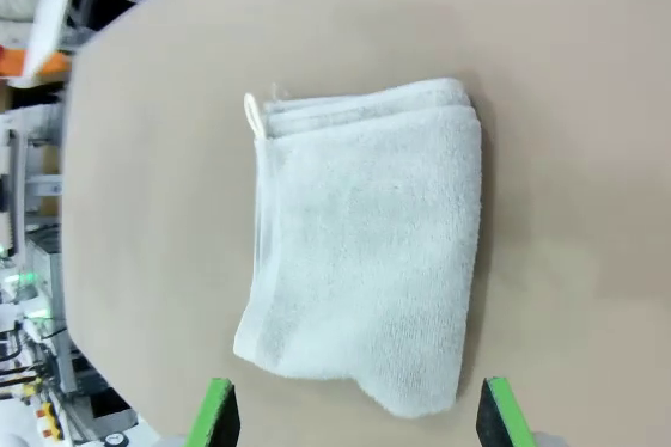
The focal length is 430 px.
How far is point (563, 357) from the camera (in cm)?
20.7
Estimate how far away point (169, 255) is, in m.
0.441
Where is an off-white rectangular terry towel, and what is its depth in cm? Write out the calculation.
Location: (367, 206)
Edge pixels: (349, 377), (371, 95)
Size in pixels = √((371 - 349)² + (377 - 95)²) = 283 px
Physical size ≈ 17.6 cm
Distance = focal length × physical size / size in pixels = 430 × 17.6 / 283 = 26.7 cm
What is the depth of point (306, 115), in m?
0.281
